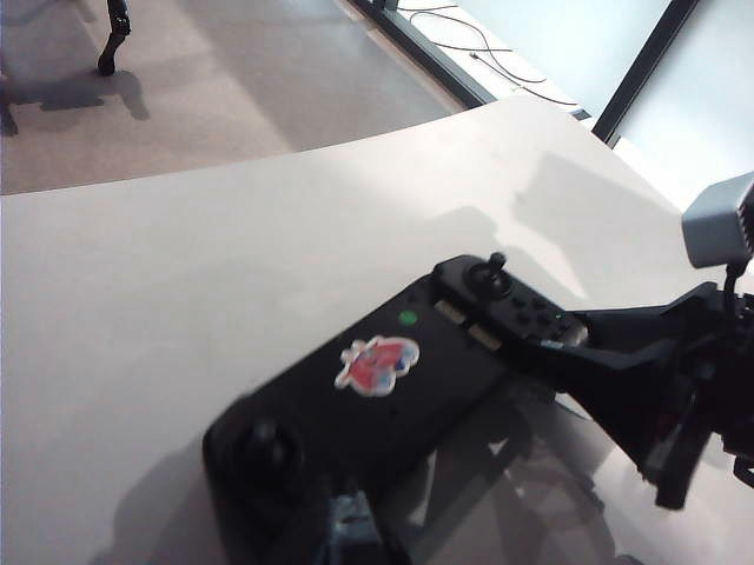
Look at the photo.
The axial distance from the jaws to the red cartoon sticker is 16.6 cm.
